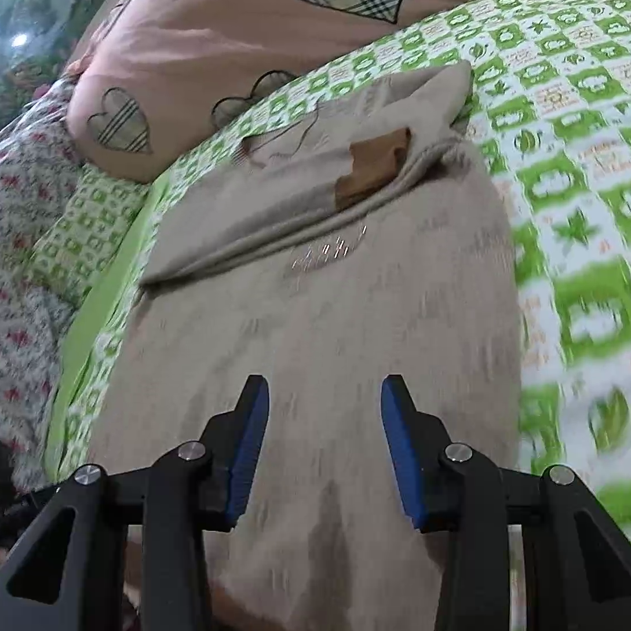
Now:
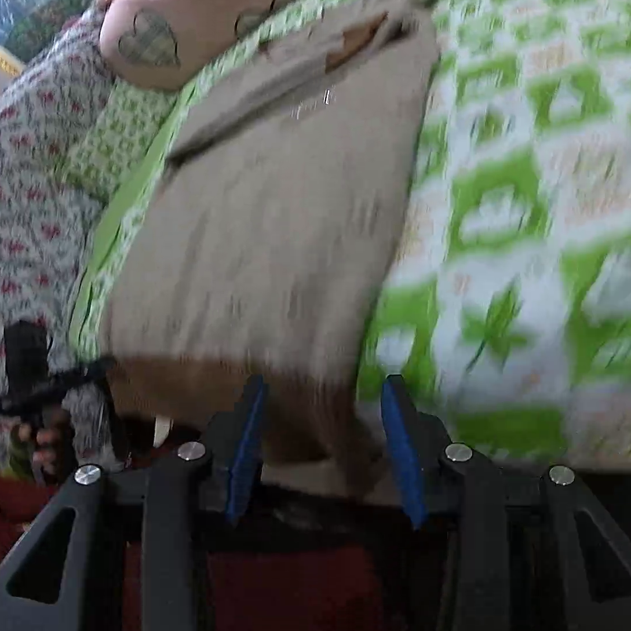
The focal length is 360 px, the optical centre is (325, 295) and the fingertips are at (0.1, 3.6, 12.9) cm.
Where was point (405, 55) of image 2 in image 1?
[454, 205]
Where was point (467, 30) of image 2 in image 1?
[536, 181]
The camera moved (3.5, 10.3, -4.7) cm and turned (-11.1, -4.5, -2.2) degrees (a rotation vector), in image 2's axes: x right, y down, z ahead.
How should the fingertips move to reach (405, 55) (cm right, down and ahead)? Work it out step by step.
Match in image 1: (454, 205)
Lens distortion: too large to triangulate
Estimated depth ≈ 23.4 cm
Right of the camera ≈ 6.4 cm
Down from the camera ≈ -19.0 cm
From the fingertips = (right, down, depth) - fingertips = (6.4, -19.0, 23.4) - (0.1, 3.6, 12.9) = (6.3, -22.6, 10.5) cm
Is that point where the fingertips would close? no
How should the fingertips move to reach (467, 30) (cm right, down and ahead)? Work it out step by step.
Match in image 1: (536, 181)
Lens distortion: significant, but it mostly cancels in the depth
Corrected for the turn = (536, 181) rotated by (11.1, 4.5, 2.2) degrees = (603, 99)
Parallax in x = 603 - 467 = 136 px
Pixels from centre = 603 - 325 = 278 px
Depth = (focal length · move right - pixels from centre · move ahead) / parallax = (360 · 3.5 - 278 · (-4.7)) / 136 = (1260 - (-1306.6)) / 136 = 2566.6 / 136 = 18.9 cm
Right of the camera ≈ 10.1 cm
Down from the camera ≈ -18.8 cm
From the fingertips = (right, down, depth) - fingertips = (10.1, -18.8, 18.9) - (0.1, 3.6, 12.9) = (10.0, -22.4, 6.0) cm
Is that point where the fingertips would close? no
